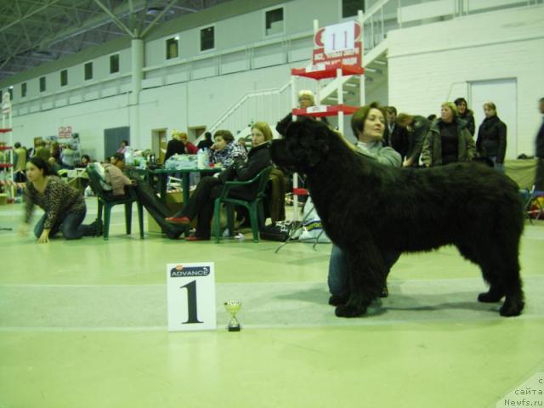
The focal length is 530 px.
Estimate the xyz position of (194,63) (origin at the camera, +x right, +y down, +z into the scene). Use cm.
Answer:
(-280, -507, 1911)

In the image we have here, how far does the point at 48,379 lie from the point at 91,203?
1144 centimetres

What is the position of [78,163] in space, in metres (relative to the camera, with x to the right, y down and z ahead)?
(-8.10, -1.69, 22.22)

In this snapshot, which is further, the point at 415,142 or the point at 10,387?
the point at 415,142

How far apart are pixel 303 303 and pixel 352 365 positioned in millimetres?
1084

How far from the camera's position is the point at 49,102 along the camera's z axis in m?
27.7

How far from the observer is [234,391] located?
205 cm

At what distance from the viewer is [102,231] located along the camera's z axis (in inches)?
276

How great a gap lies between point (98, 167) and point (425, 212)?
464 cm

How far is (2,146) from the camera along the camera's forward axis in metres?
12.4

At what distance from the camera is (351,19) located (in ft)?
46.8

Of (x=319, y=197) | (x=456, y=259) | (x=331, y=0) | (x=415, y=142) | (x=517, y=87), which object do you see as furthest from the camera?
(x=331, y=0)

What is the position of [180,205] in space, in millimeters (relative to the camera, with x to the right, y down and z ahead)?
(-1263, 18, 7332)

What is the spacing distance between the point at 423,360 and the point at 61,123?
87.5ft

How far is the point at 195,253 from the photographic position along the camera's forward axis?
17.8ft

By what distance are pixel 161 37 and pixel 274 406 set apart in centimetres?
2012

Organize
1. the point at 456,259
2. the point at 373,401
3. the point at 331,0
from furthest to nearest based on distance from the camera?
the point at 331,0
the point at 456,259
the point at 373,401

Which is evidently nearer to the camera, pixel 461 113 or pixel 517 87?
pixel 461 113

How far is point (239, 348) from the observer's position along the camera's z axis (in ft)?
8.35

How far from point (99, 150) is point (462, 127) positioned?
19.8m

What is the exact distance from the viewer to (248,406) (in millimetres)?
1912

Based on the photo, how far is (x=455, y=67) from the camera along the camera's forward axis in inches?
404

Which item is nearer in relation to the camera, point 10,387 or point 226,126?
point 10,387
